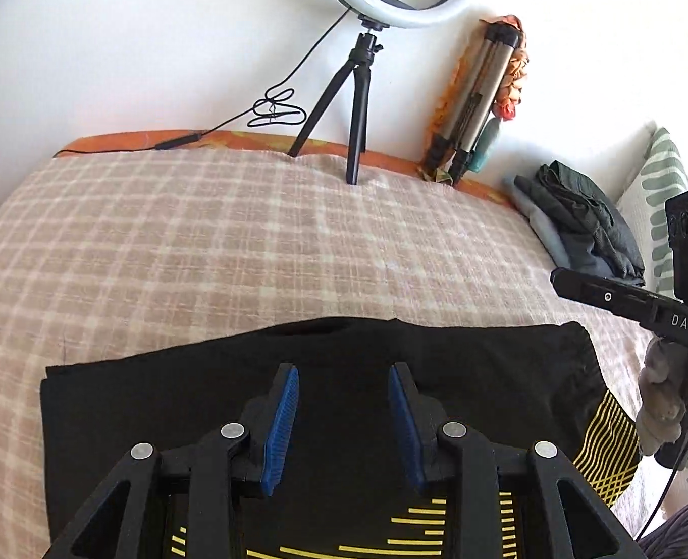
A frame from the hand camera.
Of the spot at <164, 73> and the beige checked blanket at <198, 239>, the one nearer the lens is the beige checked blanket at <198, 239>.
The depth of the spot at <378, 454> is 0.16 meters.
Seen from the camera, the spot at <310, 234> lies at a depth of 0.29 meters.
